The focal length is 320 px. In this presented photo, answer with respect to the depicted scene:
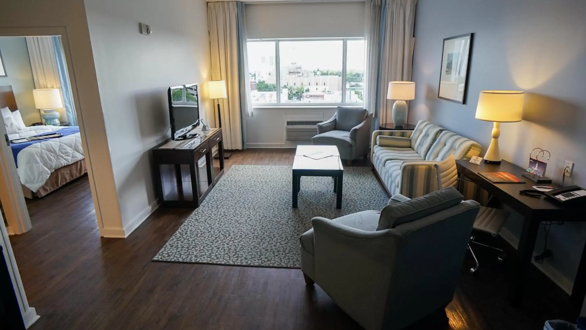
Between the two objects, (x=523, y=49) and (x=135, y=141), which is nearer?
(x=523, y=49)

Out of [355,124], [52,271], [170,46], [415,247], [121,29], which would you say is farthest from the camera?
[355,124]

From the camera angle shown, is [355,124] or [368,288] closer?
[368,288]

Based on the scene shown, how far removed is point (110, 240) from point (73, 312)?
953mm

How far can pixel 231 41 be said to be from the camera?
556 cm

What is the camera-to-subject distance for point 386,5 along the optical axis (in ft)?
17.1

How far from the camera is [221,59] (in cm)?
567

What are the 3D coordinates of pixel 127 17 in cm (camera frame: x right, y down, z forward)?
(-163, -145, 312)

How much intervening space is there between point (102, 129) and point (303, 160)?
2092mm

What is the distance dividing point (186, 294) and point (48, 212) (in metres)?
2.45

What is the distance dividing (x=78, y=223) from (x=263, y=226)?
195 cm

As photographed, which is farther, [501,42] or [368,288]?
[501,42]

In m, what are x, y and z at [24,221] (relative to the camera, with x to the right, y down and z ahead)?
(-2.64, 0.56, 3.14)

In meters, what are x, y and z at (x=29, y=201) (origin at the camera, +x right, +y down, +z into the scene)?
(-3.23, 0.44, 3.90)

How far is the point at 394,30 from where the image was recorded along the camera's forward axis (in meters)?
5.31

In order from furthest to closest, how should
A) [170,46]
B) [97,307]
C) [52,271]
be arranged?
[170,46]
[52,271]
[97,307]

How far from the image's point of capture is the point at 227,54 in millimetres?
5649

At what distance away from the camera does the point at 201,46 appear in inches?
207

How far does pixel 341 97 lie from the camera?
6.05 m

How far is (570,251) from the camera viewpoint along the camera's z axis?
7.12ft

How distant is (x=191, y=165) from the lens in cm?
348

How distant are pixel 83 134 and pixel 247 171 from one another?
2446mm

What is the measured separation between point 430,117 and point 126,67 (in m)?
4.04
